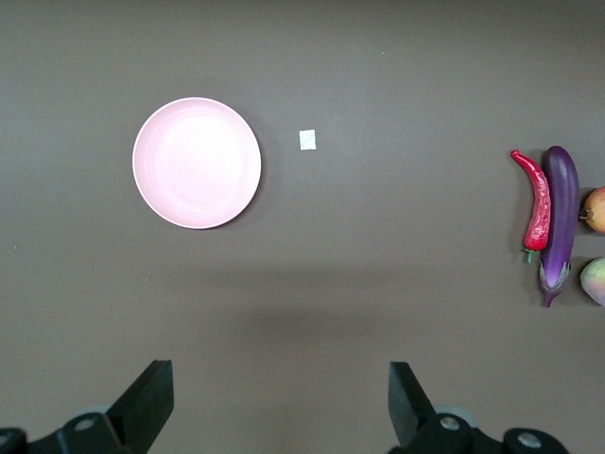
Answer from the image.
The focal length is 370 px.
Operator: An arrow drawn on the photo from the small white scrap at (307, 136) to the purple eggplant at (560, 167) points which way horizontally, left or right?
1) left
2) right
Robot: 2)
Operator: The gripper is over the purple eggplant at (560, 167) and must go to the small white scrap at (307, 136). Which way across the image should it move, right or left?
1) right
2) left
Robot: 2)
Operator: If you cut the picture in two and binned the half without the pink plate at (196, 155), which half, left or right, did you bin?
1) left
2) right
Robot: 2)
